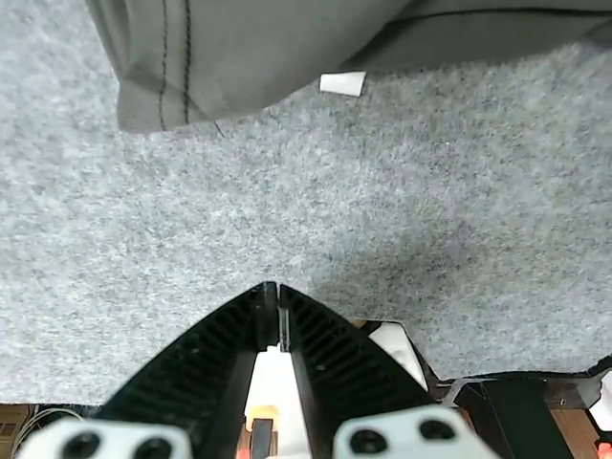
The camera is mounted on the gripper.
The camera is separated from the small blank-looking hem label at (341, 83) by 15 cm.
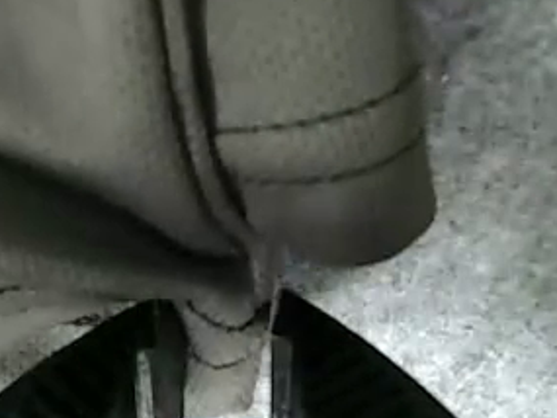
The camera is separated from the point at (32, 336) by 12 cm.
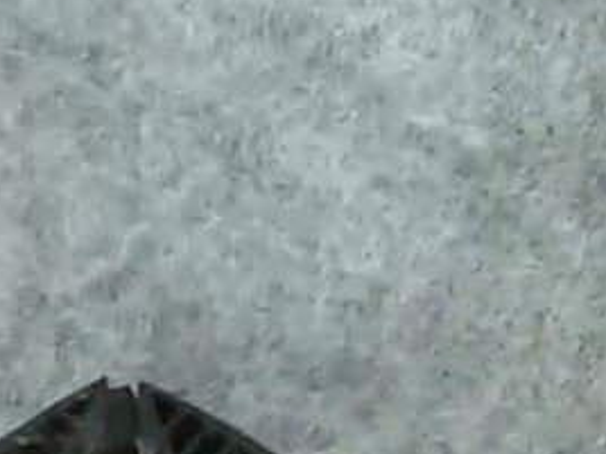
The camera is separated from the point at (125, 147) by 13 cm.
